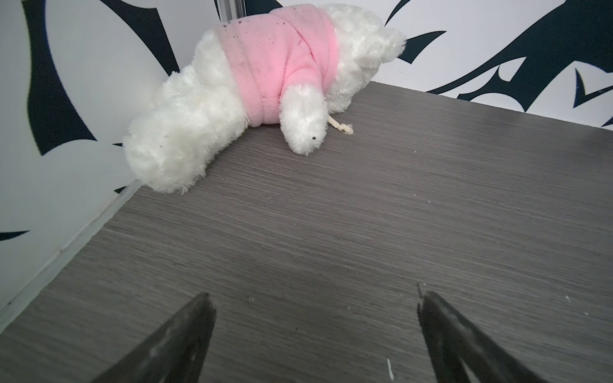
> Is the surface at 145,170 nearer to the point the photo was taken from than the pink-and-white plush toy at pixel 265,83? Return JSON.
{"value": true}
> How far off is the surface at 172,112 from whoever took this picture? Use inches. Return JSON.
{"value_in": 7.3}
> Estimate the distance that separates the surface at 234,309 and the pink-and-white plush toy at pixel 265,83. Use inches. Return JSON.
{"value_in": 7.4}
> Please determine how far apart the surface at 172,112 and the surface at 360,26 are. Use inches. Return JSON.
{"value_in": 8.1}
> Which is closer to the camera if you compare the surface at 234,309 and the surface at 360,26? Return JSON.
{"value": "surface at 234,309"}
